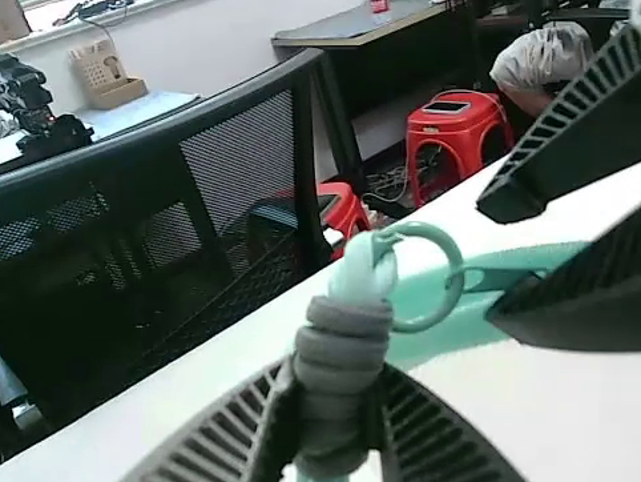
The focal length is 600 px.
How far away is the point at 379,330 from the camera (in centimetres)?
11.9

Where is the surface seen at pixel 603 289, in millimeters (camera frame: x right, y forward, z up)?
(45, 95, -8)

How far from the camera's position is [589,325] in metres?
0.101

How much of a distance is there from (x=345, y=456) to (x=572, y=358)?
13.41 inches

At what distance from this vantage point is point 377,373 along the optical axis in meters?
0.118

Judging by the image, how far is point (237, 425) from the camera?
0.344ft

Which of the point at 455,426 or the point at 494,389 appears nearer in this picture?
the point at 455,426

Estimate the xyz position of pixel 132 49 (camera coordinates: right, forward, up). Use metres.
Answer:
(-0.763, 2.511, 0.774)

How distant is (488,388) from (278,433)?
34.0 cm

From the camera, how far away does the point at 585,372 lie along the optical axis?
396 millimetres

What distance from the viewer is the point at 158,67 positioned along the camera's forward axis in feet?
8.422

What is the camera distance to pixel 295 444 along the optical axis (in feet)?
0.382

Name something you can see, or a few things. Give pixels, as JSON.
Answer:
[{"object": "teal ring", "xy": [423, 282]}, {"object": "black mesh chair", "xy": [160, 228]}]

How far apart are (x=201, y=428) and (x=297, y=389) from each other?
2.2 centimetres

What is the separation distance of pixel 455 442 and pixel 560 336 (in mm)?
30

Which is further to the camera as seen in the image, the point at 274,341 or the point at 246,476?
the point at 274,341

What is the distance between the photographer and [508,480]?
0.286ft

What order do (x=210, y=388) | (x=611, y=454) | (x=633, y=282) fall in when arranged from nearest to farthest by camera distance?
(x=633, y=282) → (x=611, y=454) → (x=210, y=388)
